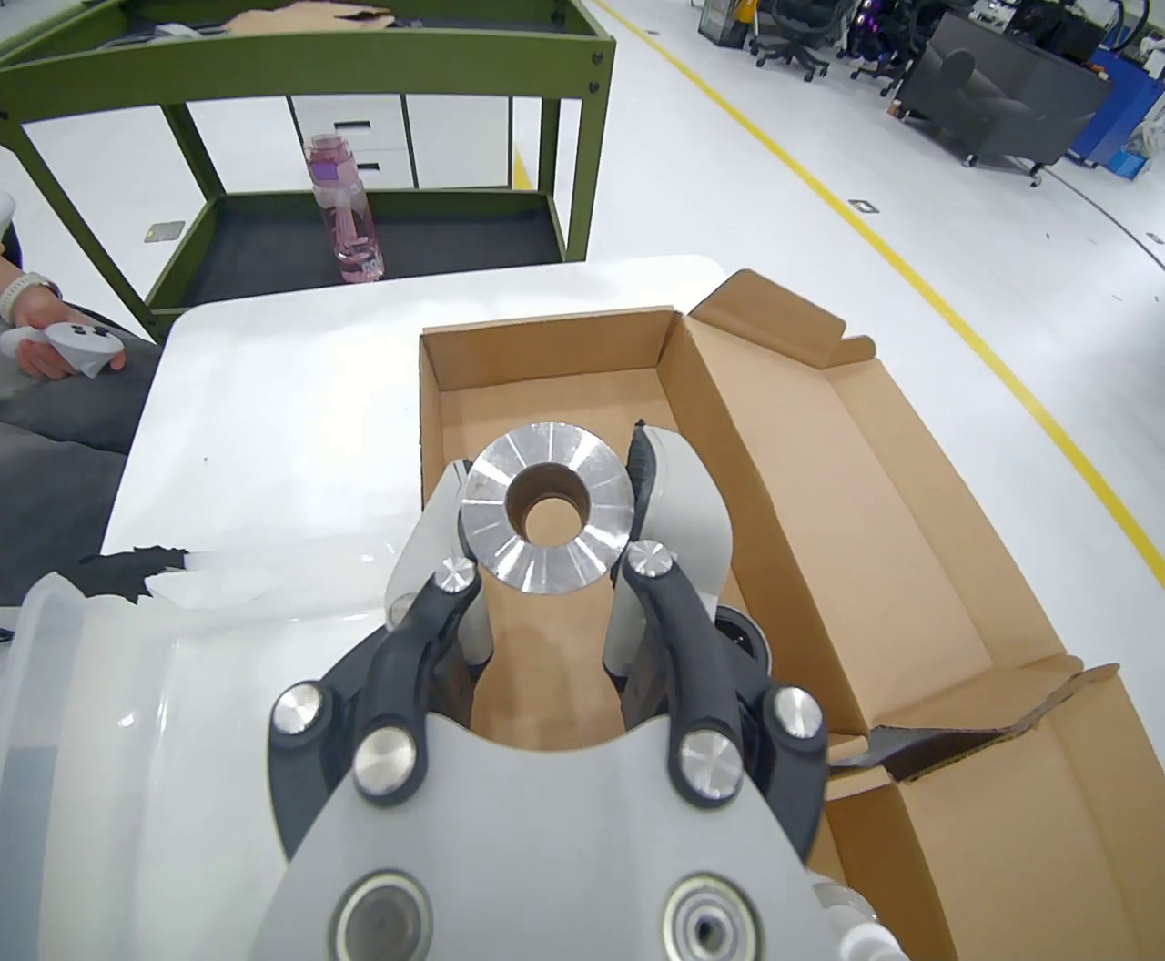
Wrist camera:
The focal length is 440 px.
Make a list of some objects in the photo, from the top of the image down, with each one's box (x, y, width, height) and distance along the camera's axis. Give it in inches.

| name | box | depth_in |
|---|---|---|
| black office chair | [749, 0, 103, 82] | 116.5 |
| green utility cart | [0, 0, 614, 340] | 16.6 |
| black office chair | [850, 0, 120, 97] | 104.0 |
| white drawer cabinet | [291, 95, 116, 57] | 57.9 |
| white drawer cabinet | [407, 95, 104, 93] | 62.6 |
| pink water bottle | [305, 134, 79, 149] | 24.9 |
| white drawer cabinet | [353, 148, 62, 41] | 63.0 |
| open cardboard box | [420, 271, 745, 687] | 10.8 |

